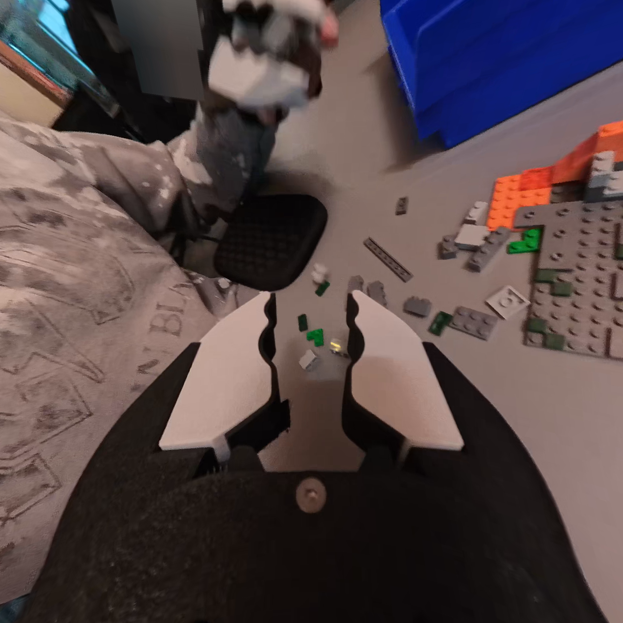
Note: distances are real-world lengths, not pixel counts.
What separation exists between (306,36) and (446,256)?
0.162 metres

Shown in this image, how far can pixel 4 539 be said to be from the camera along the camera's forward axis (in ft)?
0.562

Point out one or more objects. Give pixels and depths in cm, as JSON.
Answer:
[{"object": "black chair seat", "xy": [269, 239], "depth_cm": 31.1}, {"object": "grey studded baseplate", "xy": [580, 269], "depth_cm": 15.2}]

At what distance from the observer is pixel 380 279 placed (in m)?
0.228

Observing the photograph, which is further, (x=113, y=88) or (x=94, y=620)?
(x=113, y=88)

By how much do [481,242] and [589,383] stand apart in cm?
10.1

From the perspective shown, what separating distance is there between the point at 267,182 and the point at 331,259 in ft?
0.735

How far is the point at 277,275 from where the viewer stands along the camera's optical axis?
28.3 centimetres

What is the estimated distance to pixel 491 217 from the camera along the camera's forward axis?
0.190 m

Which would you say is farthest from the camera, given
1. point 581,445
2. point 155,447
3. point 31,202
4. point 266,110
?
point 31,202

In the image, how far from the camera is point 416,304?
0.192 metres

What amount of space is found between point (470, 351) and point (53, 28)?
21.513 ft

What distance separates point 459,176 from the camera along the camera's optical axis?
0.223 metres

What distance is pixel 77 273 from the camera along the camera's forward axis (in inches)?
9.46

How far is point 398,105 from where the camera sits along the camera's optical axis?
30.5 centimetres

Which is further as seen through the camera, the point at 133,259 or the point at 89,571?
the point at 133,259

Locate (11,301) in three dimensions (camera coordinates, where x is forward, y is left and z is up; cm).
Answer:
(20.5, 23.5, 0.8)

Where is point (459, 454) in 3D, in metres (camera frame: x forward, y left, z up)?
(0.060, -0.034, -0.033)
